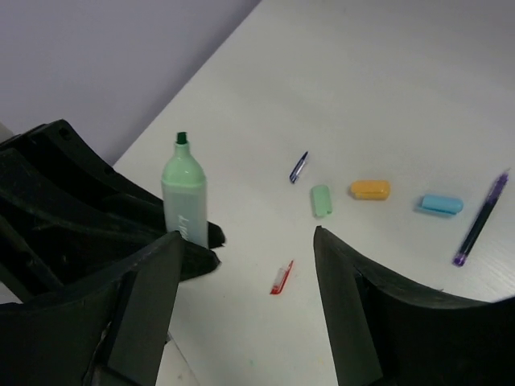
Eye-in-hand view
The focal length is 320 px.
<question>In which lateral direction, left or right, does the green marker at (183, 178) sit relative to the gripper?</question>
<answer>Left.</answer>
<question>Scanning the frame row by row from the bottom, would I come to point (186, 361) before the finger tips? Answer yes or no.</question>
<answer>Yes.</answer>
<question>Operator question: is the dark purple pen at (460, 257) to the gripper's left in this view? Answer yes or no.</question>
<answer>No.</answer>
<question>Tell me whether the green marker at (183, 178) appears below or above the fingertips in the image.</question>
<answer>Above.</answer>
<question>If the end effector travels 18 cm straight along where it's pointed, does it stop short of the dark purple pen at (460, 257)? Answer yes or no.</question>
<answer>No.</answer>
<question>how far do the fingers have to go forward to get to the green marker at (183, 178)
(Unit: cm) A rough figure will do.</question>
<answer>3 cm.</answer>
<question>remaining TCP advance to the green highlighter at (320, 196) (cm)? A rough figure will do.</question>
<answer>18 cm.</answer>
